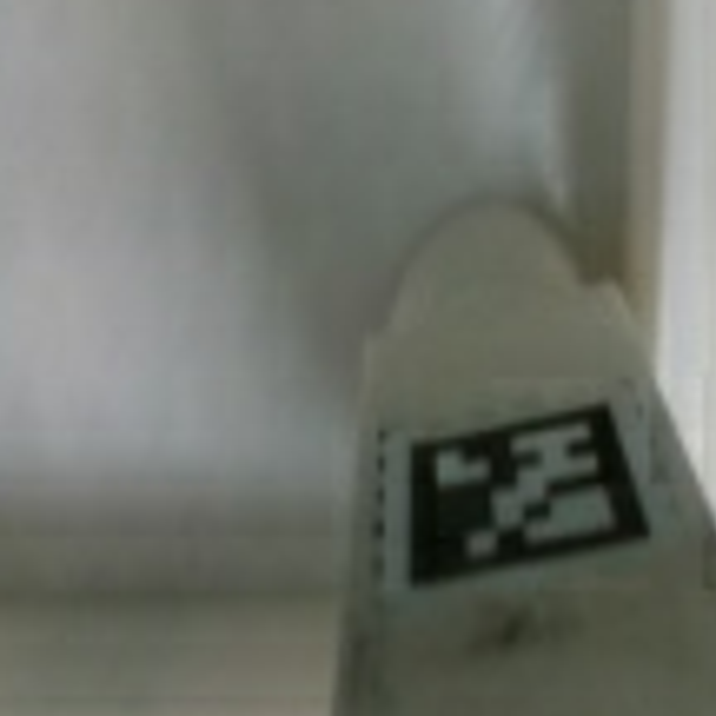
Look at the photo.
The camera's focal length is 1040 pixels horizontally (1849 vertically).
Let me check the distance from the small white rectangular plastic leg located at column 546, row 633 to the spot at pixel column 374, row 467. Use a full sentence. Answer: As the crow flies, the small white rectangular plastic leg located at column 546, row 633 to the spot at pixel column 374, row 467 is 3.0 cm.
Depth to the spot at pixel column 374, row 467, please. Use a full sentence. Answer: The spot at pixel column 374, row 467 has a depth from the camera of 10.6 cm.
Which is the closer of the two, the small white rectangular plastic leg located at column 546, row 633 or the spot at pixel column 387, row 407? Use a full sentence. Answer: From the camera's viewpoint, the closer of the small white rectangular plastic leg located at column 546, row 633 and the spot at pixel column 387, row 407 is the small white rectangular plastic leg located at column 546, row 633.
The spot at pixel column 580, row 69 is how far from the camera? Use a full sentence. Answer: From where the picture was taken, the spot at pixel column 580, row 69 is about 15.1 cm away.
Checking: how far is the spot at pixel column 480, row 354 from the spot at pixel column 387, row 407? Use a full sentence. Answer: Taking depth into account, the spot at pixel column 480, row 354 and the spot at pixel column 387, row 407 are 1.3 cm apart.
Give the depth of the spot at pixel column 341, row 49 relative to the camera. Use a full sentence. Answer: Measured from the camera, the spot at pixel column 341, row 49 is 15.3 cm away.
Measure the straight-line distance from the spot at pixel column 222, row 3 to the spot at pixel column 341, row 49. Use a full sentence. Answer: The Euclidean distance from the spot at pixel column 222, row 3 to the spot at pixel column 341, row 49 measures 1.7 cm.
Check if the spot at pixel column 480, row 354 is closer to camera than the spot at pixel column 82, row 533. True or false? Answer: true
